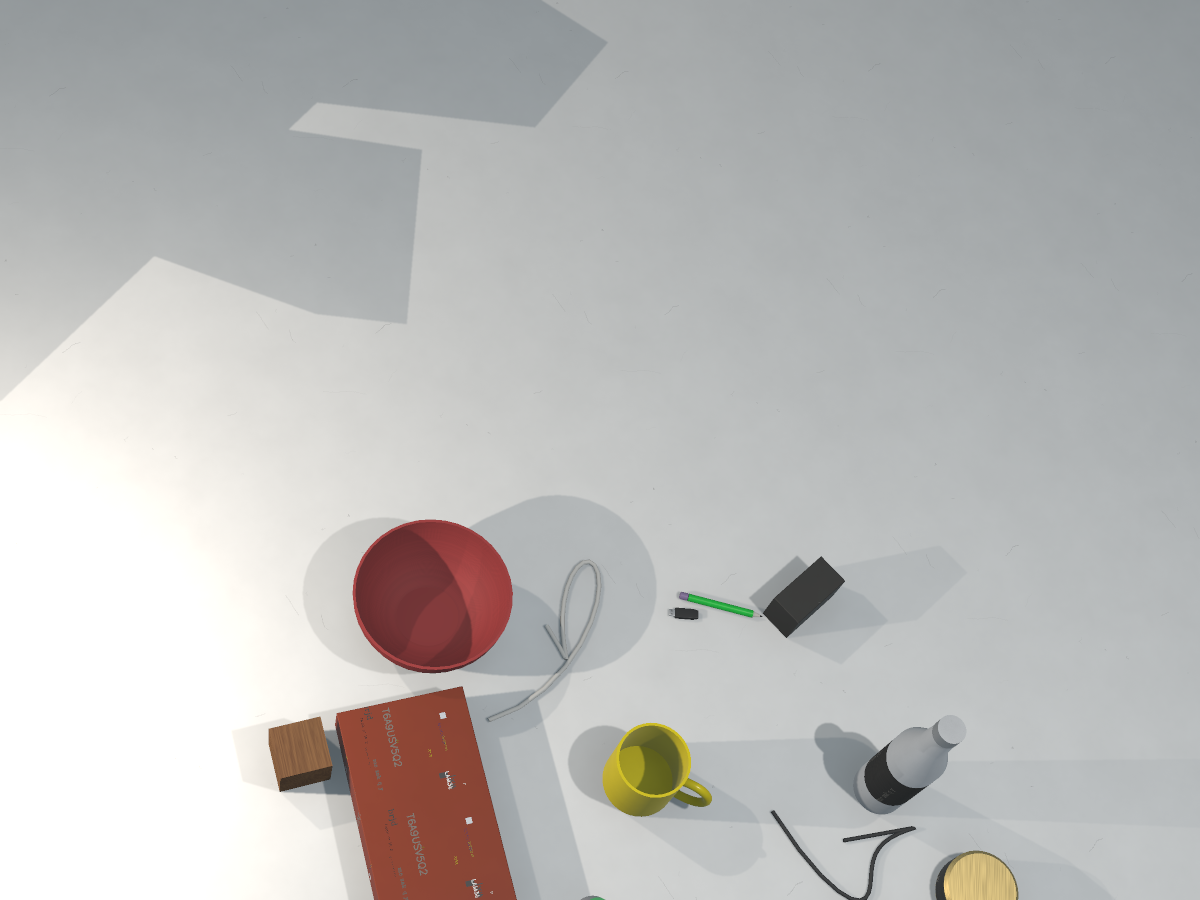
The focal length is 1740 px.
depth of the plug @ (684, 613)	2.00 metres
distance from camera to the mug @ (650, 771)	1.91 metres
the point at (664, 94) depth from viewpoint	2.32 metres
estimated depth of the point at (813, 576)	2.00 metres
